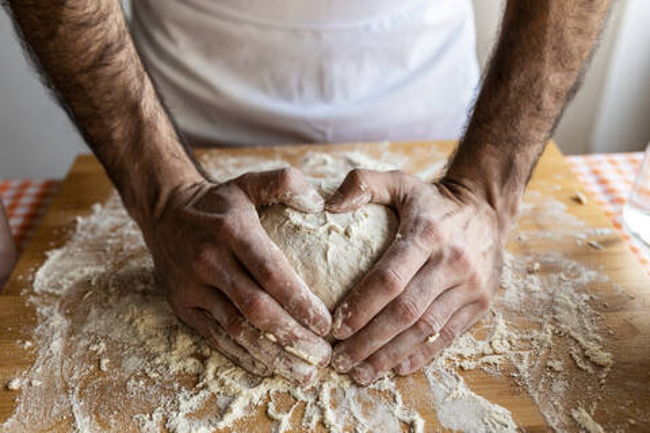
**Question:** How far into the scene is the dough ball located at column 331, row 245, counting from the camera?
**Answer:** About 61.8 centimetres.

